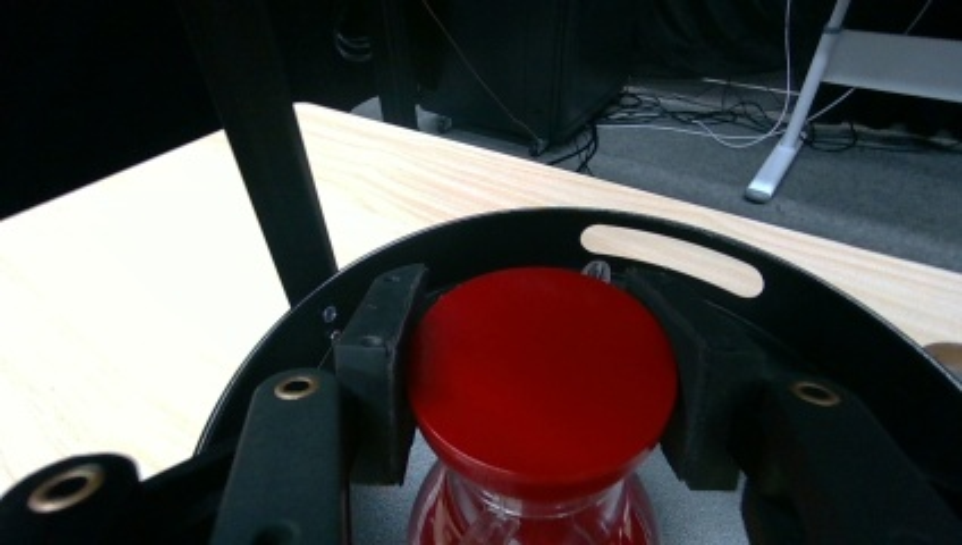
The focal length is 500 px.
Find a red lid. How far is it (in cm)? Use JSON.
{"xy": [543, 380], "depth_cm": 7.3}
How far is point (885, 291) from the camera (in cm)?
25.8
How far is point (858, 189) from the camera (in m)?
1.49
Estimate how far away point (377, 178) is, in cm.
37.2
